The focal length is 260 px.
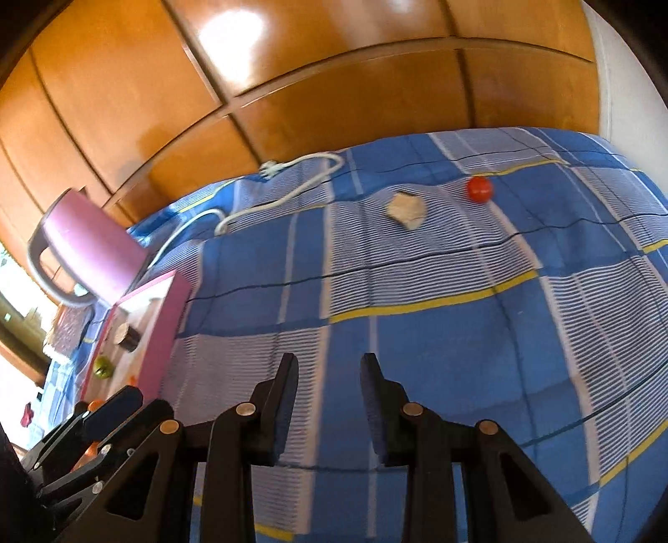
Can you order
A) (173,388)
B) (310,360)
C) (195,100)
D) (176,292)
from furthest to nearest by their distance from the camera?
(195,100) > (176,292) > (173,388) > (310,360)

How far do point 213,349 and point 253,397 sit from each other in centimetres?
15.2

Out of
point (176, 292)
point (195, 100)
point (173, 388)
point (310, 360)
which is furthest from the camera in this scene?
point (195, 100)

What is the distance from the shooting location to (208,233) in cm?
35.2

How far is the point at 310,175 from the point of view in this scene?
0.33m

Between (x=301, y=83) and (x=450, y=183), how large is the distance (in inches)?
10.66

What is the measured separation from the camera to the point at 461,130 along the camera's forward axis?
305mm

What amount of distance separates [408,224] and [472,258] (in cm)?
6.4

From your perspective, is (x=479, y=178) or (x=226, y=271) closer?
(x=479, y=178)

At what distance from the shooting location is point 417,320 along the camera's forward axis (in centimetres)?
16.8

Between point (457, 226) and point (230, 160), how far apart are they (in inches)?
15.56

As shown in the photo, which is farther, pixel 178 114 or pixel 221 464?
pixel 178 114

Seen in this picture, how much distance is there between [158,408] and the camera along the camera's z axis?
10.7 centimetres

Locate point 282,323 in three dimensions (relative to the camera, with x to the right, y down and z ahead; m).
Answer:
(-0.038, 0.027, 0.209)

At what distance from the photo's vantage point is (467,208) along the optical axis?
8.31 inches

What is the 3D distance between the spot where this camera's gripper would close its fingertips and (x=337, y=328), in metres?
0.06

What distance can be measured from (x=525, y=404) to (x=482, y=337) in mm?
53

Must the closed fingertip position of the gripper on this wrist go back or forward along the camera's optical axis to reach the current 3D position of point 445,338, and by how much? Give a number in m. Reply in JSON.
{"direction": "forward", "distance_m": 0.022}

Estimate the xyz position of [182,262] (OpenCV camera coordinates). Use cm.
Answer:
(-20.2, -3.9, 31.4)

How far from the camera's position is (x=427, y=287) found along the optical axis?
181 mm

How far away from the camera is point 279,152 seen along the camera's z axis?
15.50 inches

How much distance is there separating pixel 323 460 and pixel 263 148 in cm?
44.9

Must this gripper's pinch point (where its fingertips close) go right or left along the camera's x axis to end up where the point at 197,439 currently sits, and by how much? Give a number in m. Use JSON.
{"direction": "left", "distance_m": 0.042}

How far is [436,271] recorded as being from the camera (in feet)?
0.61

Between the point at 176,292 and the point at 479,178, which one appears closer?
the point at 479,178

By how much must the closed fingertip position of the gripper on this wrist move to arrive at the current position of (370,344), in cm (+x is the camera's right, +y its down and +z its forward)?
(2.7, -0.1, 4.0)

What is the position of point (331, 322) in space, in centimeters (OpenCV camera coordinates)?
(0.2, 2.3, 19.3)
